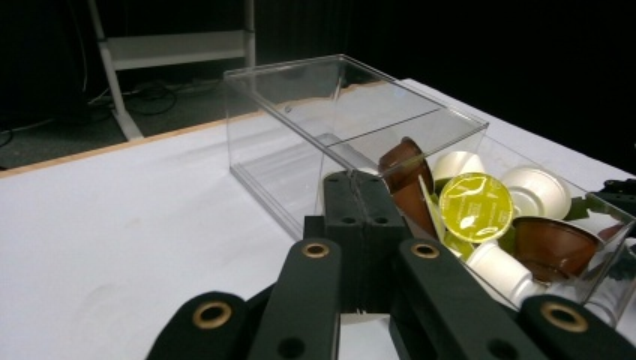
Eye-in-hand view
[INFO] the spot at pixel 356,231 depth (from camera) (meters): 0.08
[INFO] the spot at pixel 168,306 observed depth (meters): 0.27
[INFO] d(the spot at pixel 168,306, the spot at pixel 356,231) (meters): 0.25
